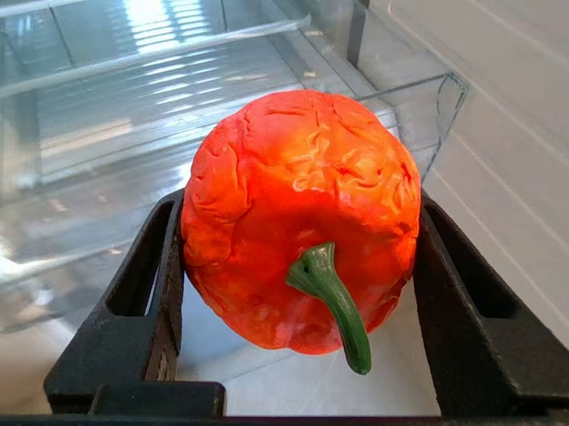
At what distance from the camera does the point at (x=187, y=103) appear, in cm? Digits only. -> 55.7
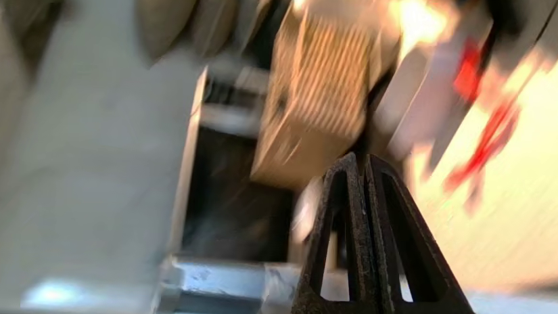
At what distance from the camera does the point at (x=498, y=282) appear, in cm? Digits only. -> 42.6
